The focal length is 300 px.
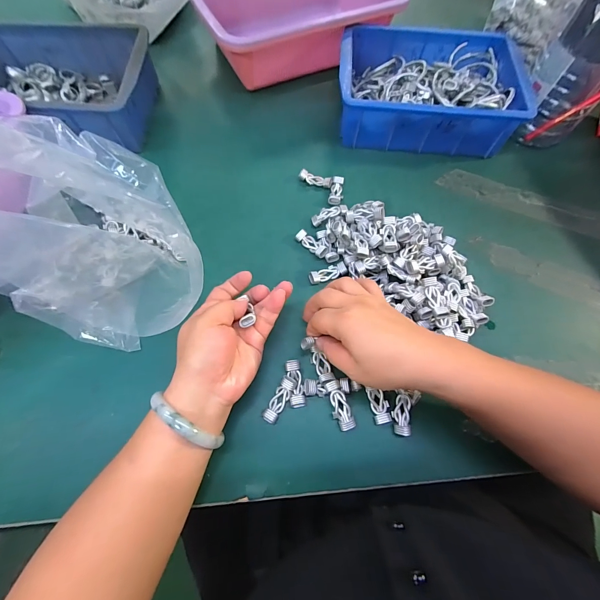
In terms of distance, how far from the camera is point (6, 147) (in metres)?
0.24

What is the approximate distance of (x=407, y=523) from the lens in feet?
0.71

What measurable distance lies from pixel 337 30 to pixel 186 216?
355 millimetres

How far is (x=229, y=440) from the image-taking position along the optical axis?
282 mm

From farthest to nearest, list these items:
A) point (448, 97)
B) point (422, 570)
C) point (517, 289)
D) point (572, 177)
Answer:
point (572, 177), point (448, 97), point (517, 289), point (422, 570)

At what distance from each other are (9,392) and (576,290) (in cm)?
61.2

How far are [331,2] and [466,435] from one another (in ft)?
2.36

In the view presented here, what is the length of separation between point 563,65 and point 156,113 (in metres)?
0.54

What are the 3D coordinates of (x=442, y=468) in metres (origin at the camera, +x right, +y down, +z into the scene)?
(0.133, 0.157, 0.280)

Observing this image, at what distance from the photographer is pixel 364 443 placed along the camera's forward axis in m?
0.28

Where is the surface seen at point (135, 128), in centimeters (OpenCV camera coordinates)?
(-22.0, -23.0, 40.1)

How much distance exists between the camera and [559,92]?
0.39 metres

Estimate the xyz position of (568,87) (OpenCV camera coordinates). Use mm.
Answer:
(337, -267, 377)

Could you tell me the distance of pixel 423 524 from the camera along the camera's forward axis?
0.706 feet

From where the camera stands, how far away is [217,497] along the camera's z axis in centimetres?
26.1

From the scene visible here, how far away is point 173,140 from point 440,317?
16.75 inches

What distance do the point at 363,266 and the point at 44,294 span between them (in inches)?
13.34

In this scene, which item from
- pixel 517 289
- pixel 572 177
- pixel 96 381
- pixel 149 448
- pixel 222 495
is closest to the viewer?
pixel 149 448

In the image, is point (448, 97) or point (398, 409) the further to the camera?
point (448, 97)

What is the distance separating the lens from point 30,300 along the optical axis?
30.6 cm

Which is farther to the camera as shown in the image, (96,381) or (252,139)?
(252,139)

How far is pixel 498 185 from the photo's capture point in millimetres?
414

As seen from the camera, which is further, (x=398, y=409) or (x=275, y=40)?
(x=275, y=40)
